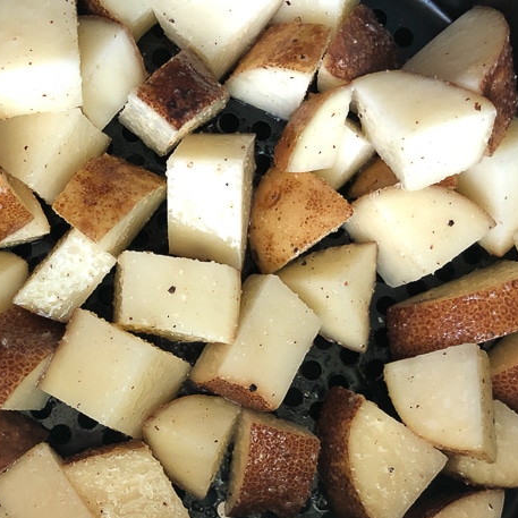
Teleop here, how wide is the pale white potato chunk at column 111, row 373 so I can set the jaws in millimetres? No need to be exact. Don't use digits. twenty-two millimetres
distance camera the pale white potato chunk at column 111, row 373
Use millimetres. No need to be exact. Don't use digits. two hundred seventy-two millimetres
From this vantage point, how far off is the diced potato at column 473, row 307 in millimetres? No need to be exact. Don't use digits. two hundred seventy-eight millimetres
